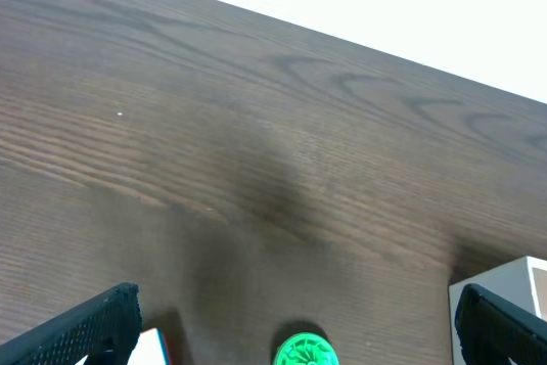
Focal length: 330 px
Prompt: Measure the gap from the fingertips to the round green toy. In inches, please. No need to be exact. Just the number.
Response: 7

